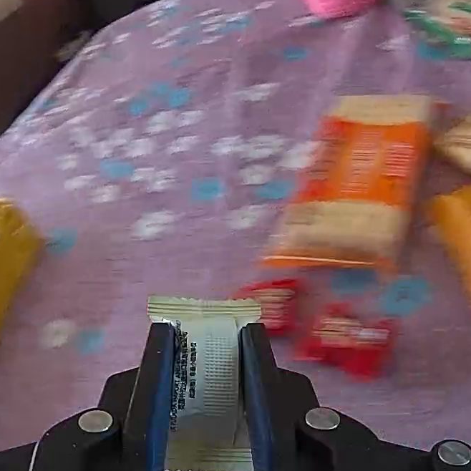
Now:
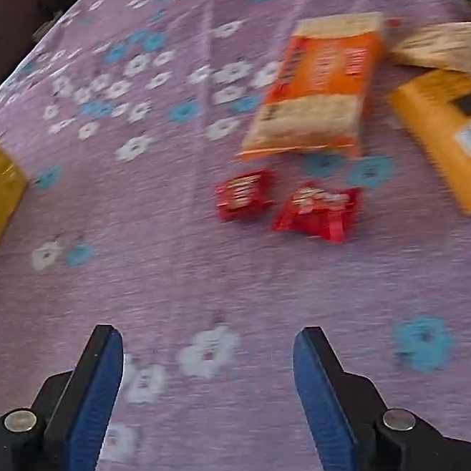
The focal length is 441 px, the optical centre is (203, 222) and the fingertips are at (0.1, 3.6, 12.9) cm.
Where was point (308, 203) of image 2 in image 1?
[337, 334]
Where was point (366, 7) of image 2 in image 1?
[408, 84]
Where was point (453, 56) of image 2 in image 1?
out of view
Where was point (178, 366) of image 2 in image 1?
out of view
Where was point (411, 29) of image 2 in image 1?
[457, 117]
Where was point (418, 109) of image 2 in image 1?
[461, 226]
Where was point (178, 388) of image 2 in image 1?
out of view
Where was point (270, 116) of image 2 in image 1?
[303, 220]
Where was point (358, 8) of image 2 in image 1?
[400, 85]
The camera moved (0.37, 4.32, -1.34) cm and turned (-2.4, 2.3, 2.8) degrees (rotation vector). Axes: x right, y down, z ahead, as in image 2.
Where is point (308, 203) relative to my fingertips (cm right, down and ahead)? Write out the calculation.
Same point in image 1: (337, 334)
Lens distortion: large, but it has little effect on this depth
Corrected for the turn = (337, 334) rotated by (2.4, -2.3, -2.8) degrees = (321, 307)
Parallax in y = 307 − 203 = 104 px
Pixels from centre = 307 − 222 = 85 px
Depth = (focal length × move down − pixels from centre × move ahead) / parallax = (441 × 4.32 − 85 × (-1.34)) / 104 = (1905.12 − (-113.9)) / 104 = 2019.02 / 104 = 19.4 cm
Right of the camera = (x − centre x) × depth / focal length = (308 − 203) × 19.4 / 441 = 4.6 cm
Down from the camera = (y − centre y) × depth / focal length = (203 − 222) × 19.4 / 441 = -0.8 cm
From the fingertips = (right, down, depth) − fingertips = (4.6, -0.8, 19.4) − (0.1, 3.6, 12.9) = (4.5, -4.4, 6.5) cm
Is that point where the fingertips would close? no
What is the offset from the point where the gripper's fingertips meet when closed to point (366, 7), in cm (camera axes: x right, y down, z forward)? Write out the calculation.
Same point in image 1: (408, 84)
Lens distortion: too large to triangulate
Depth ≈ 26.8 cm
Right of the camera ≈ 11.4 cm
Down from the camera ≈ -15.1 cm
From the fingertips = (right, down, depth) − fingertips = (11.4, -15.1, 26.8) − (0.1, 3.6, 12.9) = (11.3, -18.7, 13.9) cm
Is that point where the fingertips would close? no
